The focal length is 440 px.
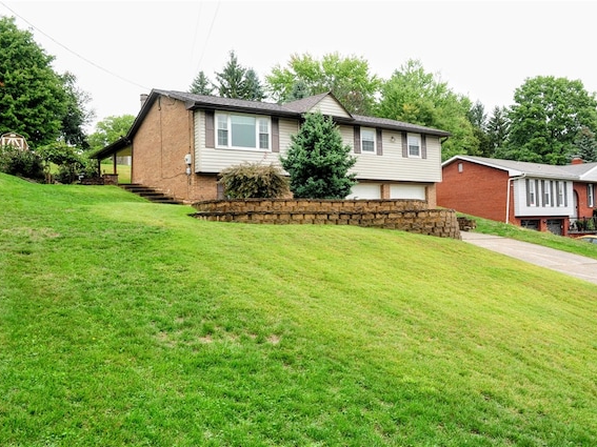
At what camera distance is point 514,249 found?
17206 millimetres

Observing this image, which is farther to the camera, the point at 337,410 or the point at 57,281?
the point at 57,281

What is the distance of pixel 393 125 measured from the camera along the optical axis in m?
21.6

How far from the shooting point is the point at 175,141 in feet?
60.5

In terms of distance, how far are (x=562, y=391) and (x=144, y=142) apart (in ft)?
69.9

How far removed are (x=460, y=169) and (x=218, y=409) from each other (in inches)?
1231

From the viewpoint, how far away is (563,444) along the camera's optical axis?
372 cm

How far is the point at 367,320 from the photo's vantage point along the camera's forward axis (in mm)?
5590

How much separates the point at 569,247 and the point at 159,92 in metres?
19.7

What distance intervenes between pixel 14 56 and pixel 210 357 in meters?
37.7

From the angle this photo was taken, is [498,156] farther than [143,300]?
Yes

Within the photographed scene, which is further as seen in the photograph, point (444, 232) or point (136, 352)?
point (444, 232)

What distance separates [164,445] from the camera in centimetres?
298

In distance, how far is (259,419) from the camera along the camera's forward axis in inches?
133

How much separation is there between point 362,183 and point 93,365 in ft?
61.1

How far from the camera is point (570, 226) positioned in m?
32.1

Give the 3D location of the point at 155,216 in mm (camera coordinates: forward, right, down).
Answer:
(10454, -3405, -176)

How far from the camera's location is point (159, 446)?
296 centimetres

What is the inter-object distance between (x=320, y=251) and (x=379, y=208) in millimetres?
5358

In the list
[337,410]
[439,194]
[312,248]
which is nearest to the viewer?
[337,410]

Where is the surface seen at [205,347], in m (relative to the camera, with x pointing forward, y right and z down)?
(4.32, -0.91, 1.22)

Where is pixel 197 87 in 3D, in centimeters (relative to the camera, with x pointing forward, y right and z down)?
(4510, -1039, -1397)

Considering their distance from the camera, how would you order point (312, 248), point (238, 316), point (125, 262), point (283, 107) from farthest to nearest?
point (283, 107)
point (312, 248)
point (125, 262)
point (238, 316)
